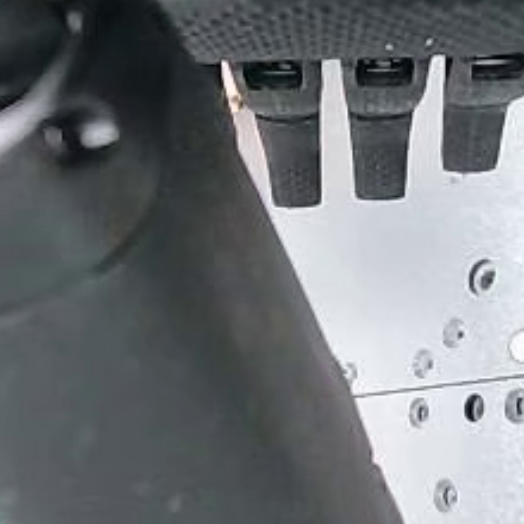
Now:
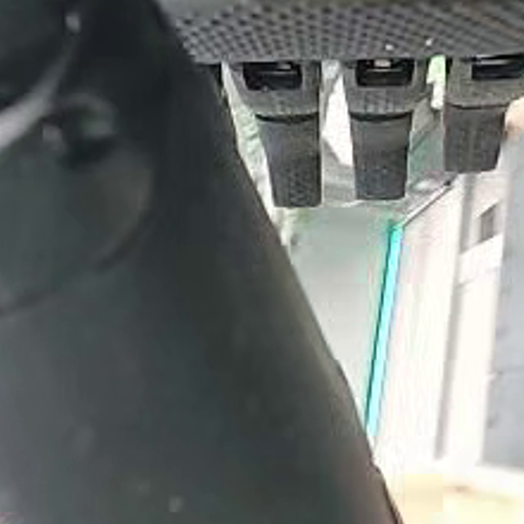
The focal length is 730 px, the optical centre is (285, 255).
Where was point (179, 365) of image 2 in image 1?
on the gripper
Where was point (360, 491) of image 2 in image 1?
on the gripper
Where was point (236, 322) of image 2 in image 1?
on the gripper
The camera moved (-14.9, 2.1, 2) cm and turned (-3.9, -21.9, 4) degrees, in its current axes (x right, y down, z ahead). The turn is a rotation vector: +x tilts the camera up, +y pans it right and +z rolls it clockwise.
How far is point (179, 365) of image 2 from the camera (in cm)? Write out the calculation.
Match in image 1: it moves with the camera, so can't triangulate
Estimated depth ~ 6.2 cm
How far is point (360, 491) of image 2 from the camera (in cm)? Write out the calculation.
Match in image 1: it moves with the camera, so can't triangulate
Estimated depth ~ 7.9 cm
